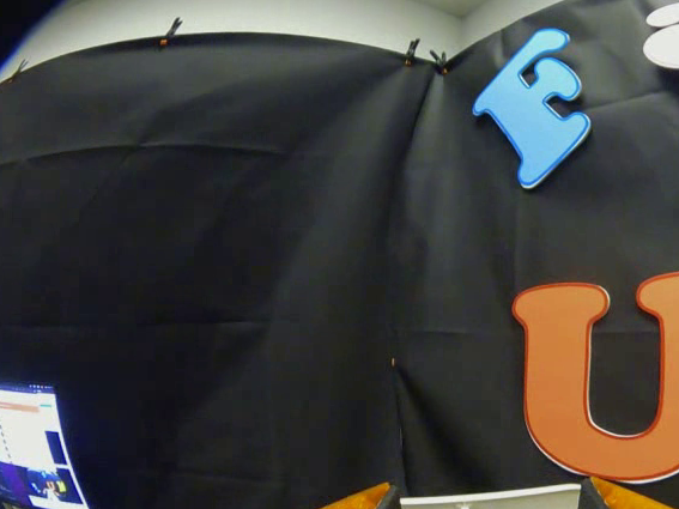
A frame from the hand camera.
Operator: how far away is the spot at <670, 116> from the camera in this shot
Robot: Around 33 centimeters.
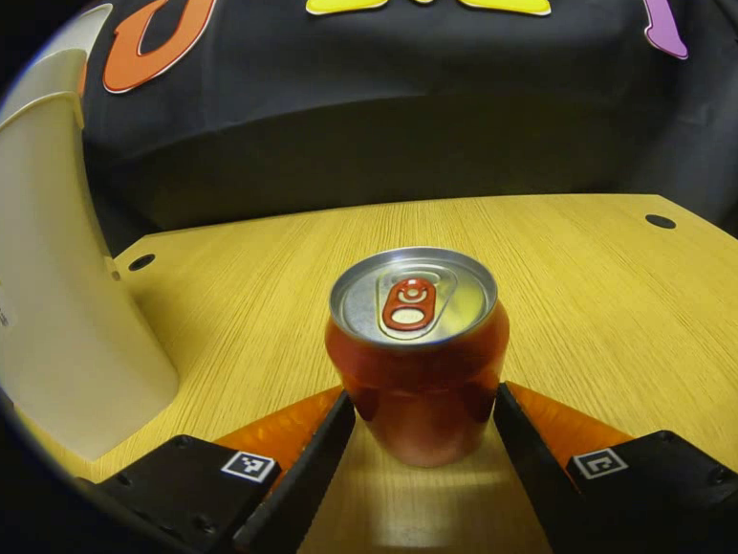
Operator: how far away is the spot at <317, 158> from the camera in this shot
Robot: Around 39 centimeters.
